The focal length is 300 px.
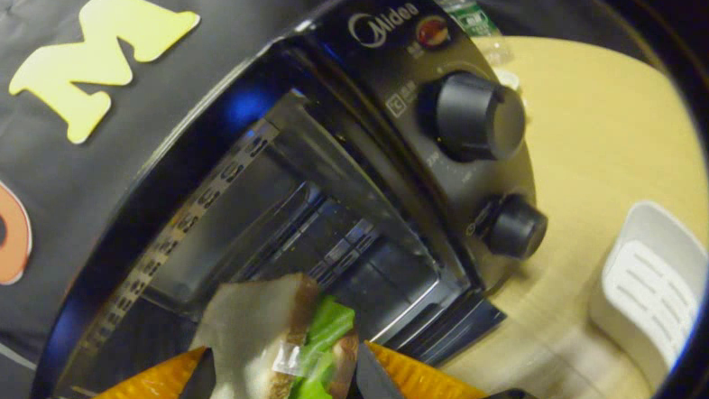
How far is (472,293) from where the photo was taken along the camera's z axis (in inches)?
6.48

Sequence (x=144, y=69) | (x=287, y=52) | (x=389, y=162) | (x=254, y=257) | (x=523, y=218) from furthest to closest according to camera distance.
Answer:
(x=144, y=69) → (x=254, y=257) → (x=523, y=218) → (x=389, y=162) → (x=287, y=52)

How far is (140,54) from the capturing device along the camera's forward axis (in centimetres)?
34.4

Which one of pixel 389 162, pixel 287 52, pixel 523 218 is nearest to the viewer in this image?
pixel 287 52

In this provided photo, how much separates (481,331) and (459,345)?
17mm

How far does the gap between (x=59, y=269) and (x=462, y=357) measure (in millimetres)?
674

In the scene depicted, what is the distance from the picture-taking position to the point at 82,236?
35.1 centimetres

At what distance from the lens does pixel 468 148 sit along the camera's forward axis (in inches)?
3.32

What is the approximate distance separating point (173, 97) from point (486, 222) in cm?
49.4

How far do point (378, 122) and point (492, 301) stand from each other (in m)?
0.161

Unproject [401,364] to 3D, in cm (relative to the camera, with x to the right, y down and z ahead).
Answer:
(2.6, 7.9, 10.7)

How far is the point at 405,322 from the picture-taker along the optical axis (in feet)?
0.579

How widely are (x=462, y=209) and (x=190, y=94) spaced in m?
0.476

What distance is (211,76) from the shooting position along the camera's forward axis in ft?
1.355

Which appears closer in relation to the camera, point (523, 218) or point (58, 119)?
point (523, 218)

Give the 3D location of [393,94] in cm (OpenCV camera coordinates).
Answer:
(1.3, -3.3, 7.7)

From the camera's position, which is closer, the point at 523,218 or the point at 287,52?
the point at 287,52

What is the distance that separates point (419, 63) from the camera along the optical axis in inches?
3.01

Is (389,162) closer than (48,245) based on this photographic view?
Yes

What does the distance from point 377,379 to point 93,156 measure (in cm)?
55.0

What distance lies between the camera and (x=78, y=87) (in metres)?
0.300

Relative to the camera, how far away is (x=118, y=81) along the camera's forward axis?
339 millimetres

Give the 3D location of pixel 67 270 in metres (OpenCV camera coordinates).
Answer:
(-0.551, 0.141, 0.337)
